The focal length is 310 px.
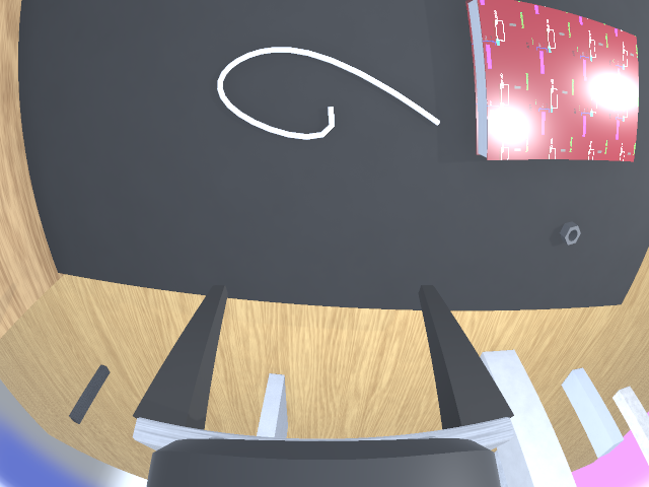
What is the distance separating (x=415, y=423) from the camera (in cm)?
162.2

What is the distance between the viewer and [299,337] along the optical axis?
128.2cm

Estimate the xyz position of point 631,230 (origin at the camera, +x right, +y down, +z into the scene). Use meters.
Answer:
(0.481, -0.020, 0.314)

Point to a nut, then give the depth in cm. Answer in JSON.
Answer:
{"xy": [572, 234], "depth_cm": 31.9}

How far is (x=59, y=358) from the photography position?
1602 millimetres

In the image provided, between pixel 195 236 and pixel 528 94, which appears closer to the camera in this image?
pixel 528 94

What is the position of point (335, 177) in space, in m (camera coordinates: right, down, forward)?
(0.011, -0.067, 0.308)

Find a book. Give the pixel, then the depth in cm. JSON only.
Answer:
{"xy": [552, 84], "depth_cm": 22.1}

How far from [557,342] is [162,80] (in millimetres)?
1914

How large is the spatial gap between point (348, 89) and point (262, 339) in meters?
1.215

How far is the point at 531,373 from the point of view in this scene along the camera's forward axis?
1.416 m

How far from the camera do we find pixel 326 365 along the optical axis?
1365mm

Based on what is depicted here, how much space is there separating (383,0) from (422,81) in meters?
0.089

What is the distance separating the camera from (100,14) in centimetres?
21.8

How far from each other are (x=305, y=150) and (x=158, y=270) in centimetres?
25.2

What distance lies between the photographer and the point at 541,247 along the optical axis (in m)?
0.335

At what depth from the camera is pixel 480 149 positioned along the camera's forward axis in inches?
11.05

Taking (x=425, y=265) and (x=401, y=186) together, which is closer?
(x=401, y=186)

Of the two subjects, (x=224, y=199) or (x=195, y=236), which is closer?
(x=224, y=199)
